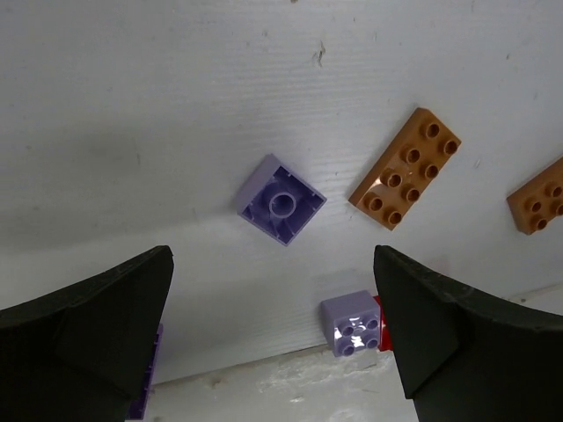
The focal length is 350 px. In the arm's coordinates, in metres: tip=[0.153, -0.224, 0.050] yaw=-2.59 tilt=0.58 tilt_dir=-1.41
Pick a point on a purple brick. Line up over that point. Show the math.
Purple brick: at (276, 201)
Where the gripper would land: (262, 236)
Gap right in the image ≈ 0.007 m
Gap up in the image ≈ 0.016 m
Image right, in the arm's axes = (cos(yaw), sin(yaw)) = (cos(-2.59), sin(-2.59)) = (-0.852, -0.524)
Image up, in the arm's axes = (-sin(yaw), cos(yaw)) = (0.524, -0.852)
Move = gap right × image right + gap up × image up = 0.007 × (-0.852, -0.524) + 0.016 × (0.524, -0.852) = (0.002, -0.017) m
New position = tip + move = (0.153, -0.224) + (0.002, -0.017) = (0.155, -0.241) m
Length of the move = √(0.002² + (-0.017)²) = 0.017 m
Lined up already (within 0.02 m)? 0.017 < 0.02, so yes
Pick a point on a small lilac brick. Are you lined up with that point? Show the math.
Small lilac brick: at (350, 316)
Where the gripper would land: (262, 236)
Gap right in the image ≈ 0.054 m
Gap up in the image ≈ -0.064 m
Image right, in the arm's axes = (cos(yaw), sin(yaw)) = (cos(-2.59), sin(-2.59)) = (-0.852, -0.524)
Image up, in the arm's axes = (-sin(yaw), cos(yaw)) = (0.524, -0.852)
Move = gap right × image right + gap up × image up = 0.054 × (-0.852, -0.524) + (-0.064) × (0.524, -0.852) = (-0.080, 0.026) m
New position = tip + move = (0.153, -0.224) + (-0.080, 0.026) = (0.073, -0.198) m
Length of the move = √((-0.080)² + 0.026²) = 0.084 m
Lined up (within 0.02 m)? 0.084 ≥ 0.02, so no
